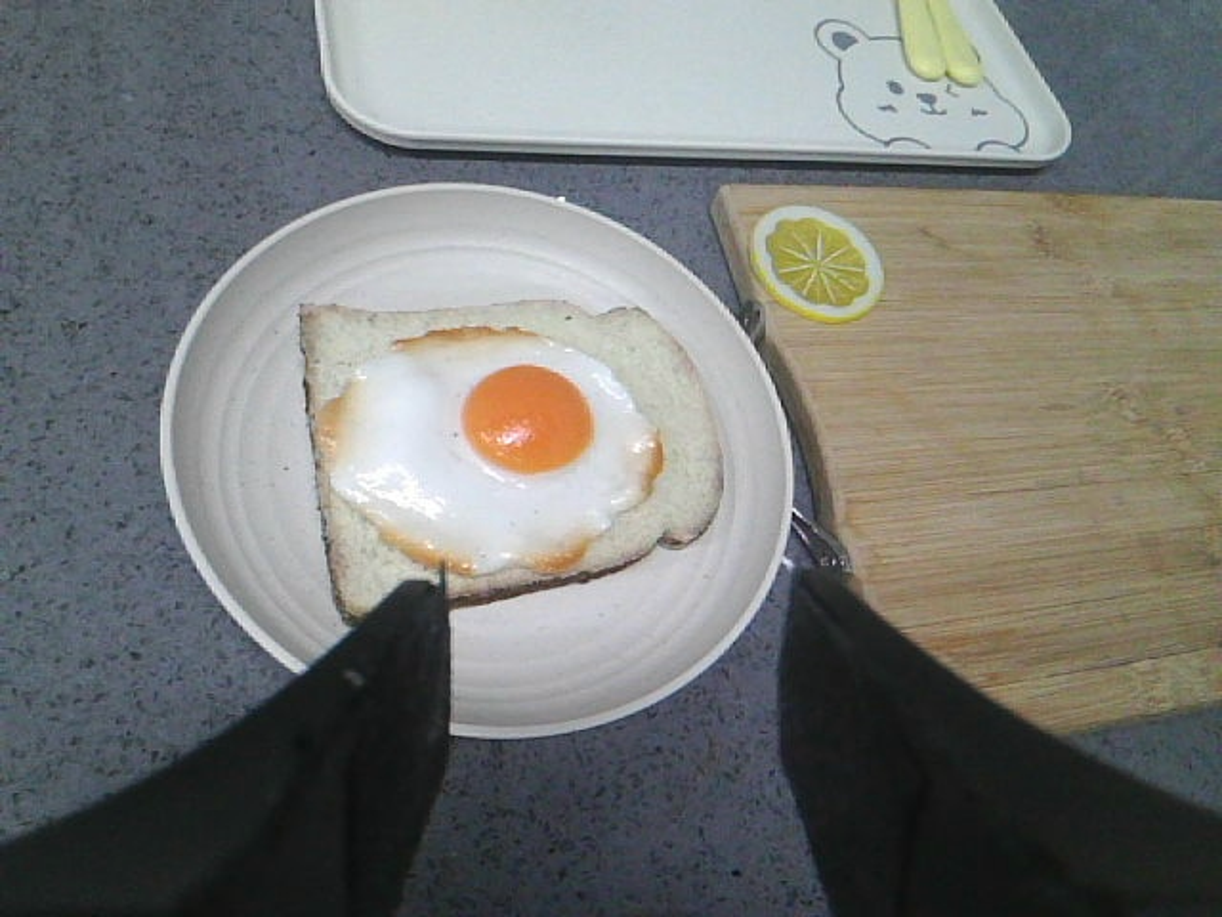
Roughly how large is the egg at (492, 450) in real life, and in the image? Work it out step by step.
Real size ≈ 8.9 cm
Endpoints: (391, 349), (587, 545)
Apparent size = √((587 - 391)² + (545 - 349)²) = 277 px
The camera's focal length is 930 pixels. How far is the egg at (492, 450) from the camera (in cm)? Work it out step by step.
Depth = focal length · real size / apparent size = 930 · 8.9 / 277 = 29.9 cm
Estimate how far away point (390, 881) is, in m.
0.095
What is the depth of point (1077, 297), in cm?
42.1
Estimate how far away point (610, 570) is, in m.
0.299
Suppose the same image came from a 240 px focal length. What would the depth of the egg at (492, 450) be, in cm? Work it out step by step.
Depth = focal length · real size / apparent size = 240 · 8.9 / 277 = 7.7 cm
